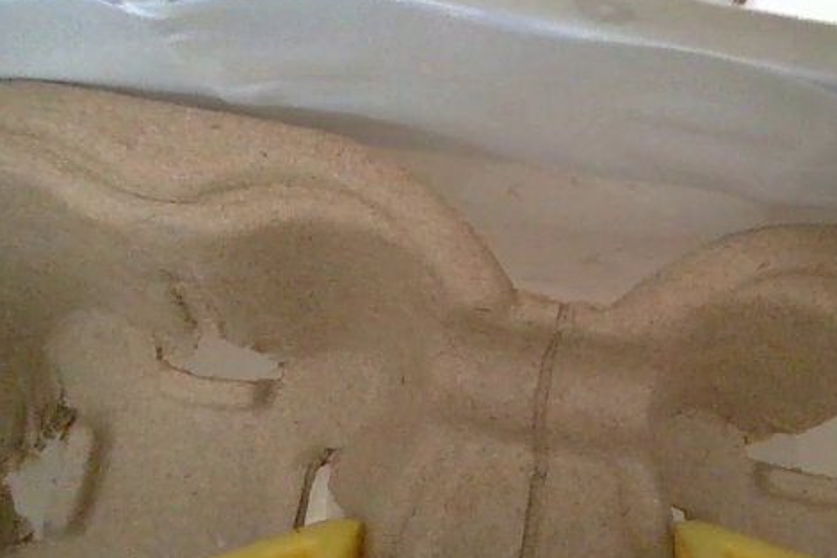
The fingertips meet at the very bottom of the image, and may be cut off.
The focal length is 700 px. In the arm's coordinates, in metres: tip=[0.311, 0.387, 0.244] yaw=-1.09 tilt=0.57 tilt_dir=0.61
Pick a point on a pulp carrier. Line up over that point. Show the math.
Pulp carrier: pixel (529, 412)
Spot straight below the gripper: (517, 555)
Error right in the picture: about 0.002 m
Error up in the picture: about 0.019 m
Picture right, in the arm's axes = (cos(yaw), sin(yaw)) = (cos(-1.09), sin(-1.09)) = (0.462, -0.887)
Picture up, in the arm's axes = (-sin(yaw), cos(yaw)) = (0.887, 0.462)
Move = error right * picture right + error up * picture up = 0.002 * (0.462, -0.887) + 0.019 * (0.887, 0.462) = (0.018, 0.007) m
Goal = tip + move = (0.311, 0.387) + (0.018, 0.007) = (0.329, 0.394) m
Length of the move = sqrt(0.018^2 + 0.007^2) = 0.019 m
Lined up before the move (within 0.02 m)? 0.019 < 0.02, so yes
